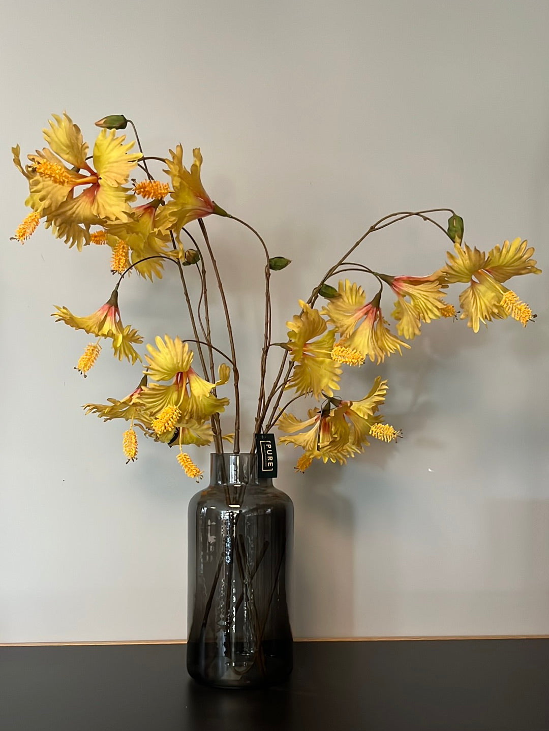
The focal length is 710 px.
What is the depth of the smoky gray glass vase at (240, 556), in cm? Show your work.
Edges: (240, 453), (240, 688)
True span ~ 30.1 cm
Span in the image = 688 - 453 = 235 px
Distance from the camera = focal length * true span / span in the image = 710 * 30.1 / 235 = 90.9 cm
